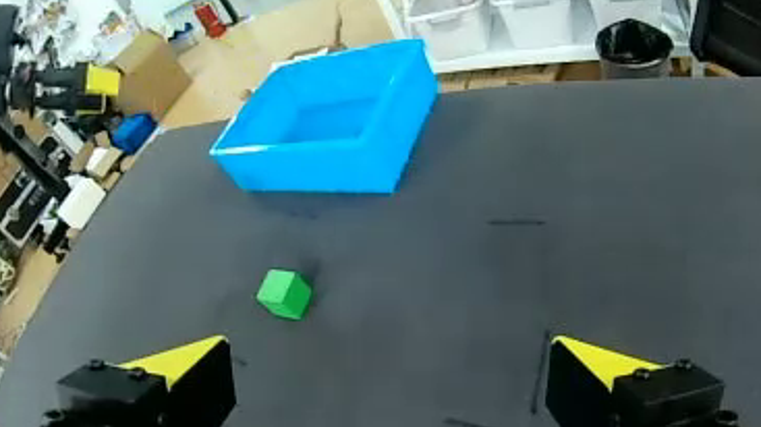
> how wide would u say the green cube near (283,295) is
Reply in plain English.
To fit around the green cube near (283,295), the fingers should spread 4.6 centimeters.
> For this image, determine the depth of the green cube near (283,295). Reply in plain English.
The green cube near (283,295) is at a depth of 33.9 centimeters.
